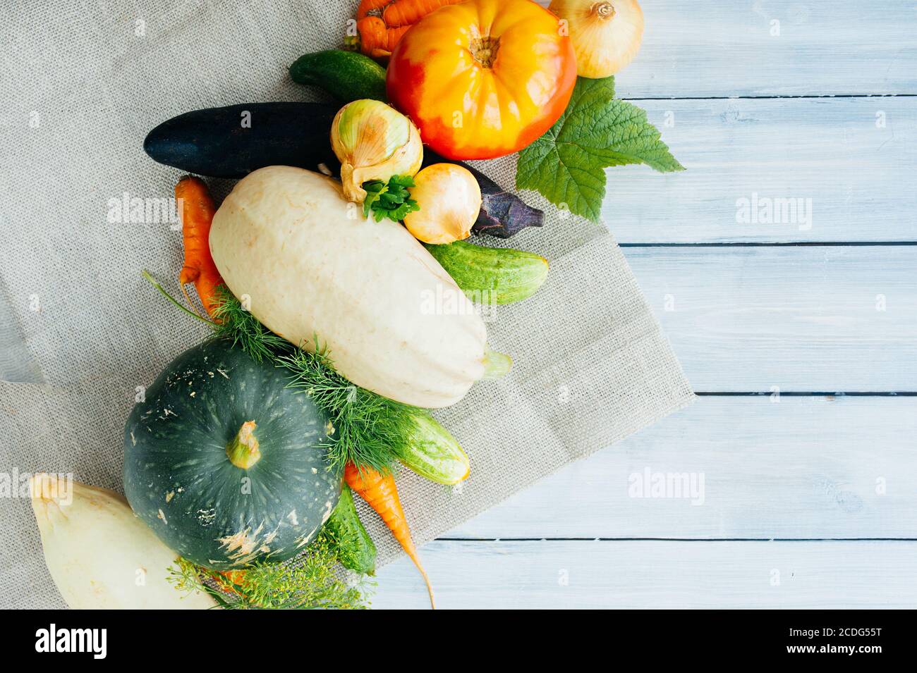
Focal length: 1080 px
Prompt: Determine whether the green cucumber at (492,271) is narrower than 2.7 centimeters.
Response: nope

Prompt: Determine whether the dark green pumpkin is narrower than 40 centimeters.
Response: yep

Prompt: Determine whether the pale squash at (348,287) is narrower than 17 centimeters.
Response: yep

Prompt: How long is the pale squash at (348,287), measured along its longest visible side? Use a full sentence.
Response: At its longest, the pale squash at (348,287) measures roughly 21.5 centimeters.

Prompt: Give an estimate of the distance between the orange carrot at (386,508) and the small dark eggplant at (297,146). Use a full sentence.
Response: The small dark eggplant at (297,146) lies at a distance from the orange carrot at (386,508) of about 28.2 centimeters.

